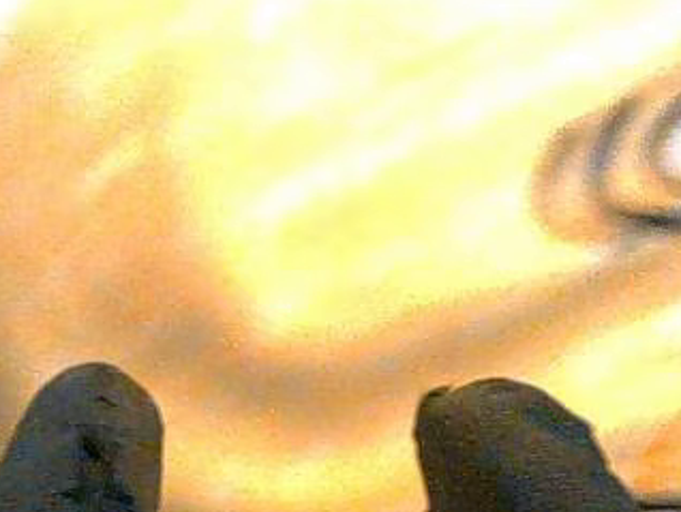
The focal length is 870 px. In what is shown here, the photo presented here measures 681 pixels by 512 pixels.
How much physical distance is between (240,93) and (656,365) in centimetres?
12.2

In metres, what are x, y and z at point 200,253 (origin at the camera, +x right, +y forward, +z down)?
(-0.038, 0.233, 0.000)

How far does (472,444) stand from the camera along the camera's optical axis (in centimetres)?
8.7

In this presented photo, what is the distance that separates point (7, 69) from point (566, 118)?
15.4 cm

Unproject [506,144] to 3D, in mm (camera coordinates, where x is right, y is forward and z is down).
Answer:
(39, 222, -26)

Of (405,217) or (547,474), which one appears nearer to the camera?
(547,474)

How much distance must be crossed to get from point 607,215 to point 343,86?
0.071 meters

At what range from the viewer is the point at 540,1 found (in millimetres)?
228

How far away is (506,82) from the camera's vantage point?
224mm

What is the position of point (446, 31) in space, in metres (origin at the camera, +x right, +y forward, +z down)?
(0.026, 0.229, -0.056)

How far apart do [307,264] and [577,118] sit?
2.89 inches

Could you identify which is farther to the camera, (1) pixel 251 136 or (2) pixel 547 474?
(1) pixel 251 136

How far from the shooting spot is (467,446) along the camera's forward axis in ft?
0.286

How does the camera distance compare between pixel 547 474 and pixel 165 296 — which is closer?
pixel 547 474

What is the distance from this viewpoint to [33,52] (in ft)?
0.809

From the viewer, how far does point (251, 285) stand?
0.758 ft

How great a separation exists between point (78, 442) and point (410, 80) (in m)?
0.169

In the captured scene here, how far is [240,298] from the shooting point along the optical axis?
0.232 meters

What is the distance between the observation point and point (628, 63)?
8.73 inches

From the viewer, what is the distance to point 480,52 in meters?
0.227

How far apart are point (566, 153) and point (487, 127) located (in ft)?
0.064
